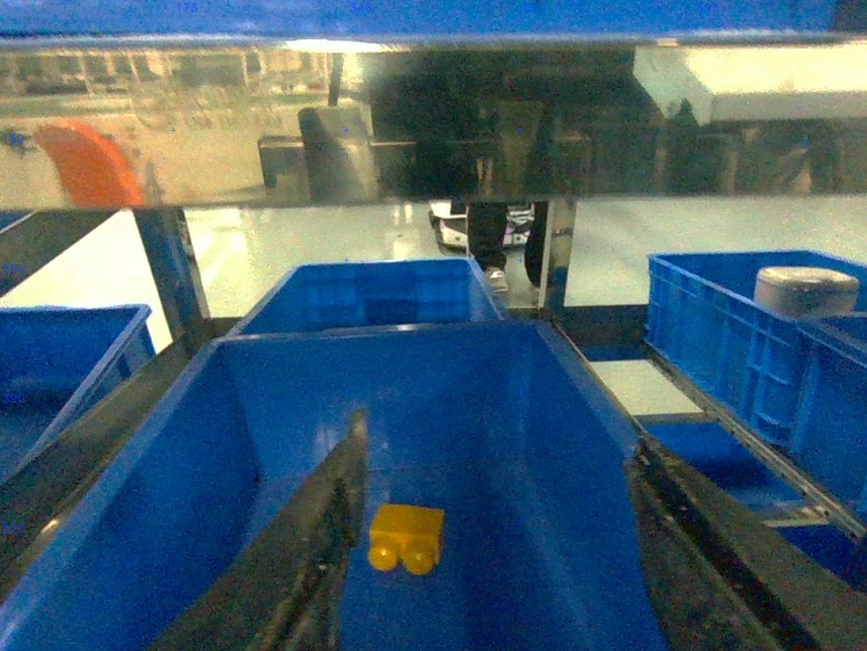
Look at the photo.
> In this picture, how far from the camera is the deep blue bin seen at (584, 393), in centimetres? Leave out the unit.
44.5
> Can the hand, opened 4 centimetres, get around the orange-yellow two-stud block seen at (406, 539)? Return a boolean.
False
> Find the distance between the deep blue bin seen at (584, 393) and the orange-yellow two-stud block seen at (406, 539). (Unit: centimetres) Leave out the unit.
20.5
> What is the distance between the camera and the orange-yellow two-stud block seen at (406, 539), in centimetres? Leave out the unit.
49.0
